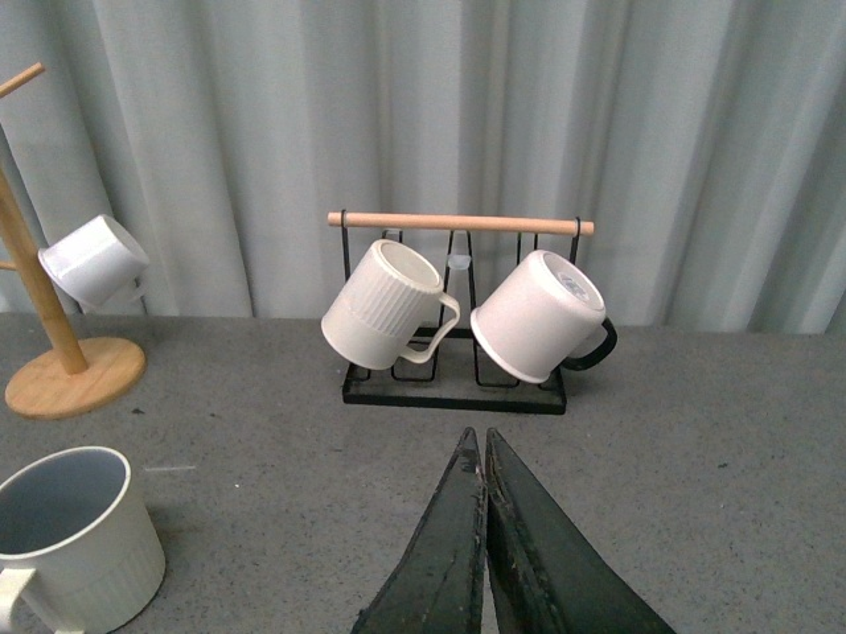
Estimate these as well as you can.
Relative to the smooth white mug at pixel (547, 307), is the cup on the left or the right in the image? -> left
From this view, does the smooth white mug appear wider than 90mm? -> yep
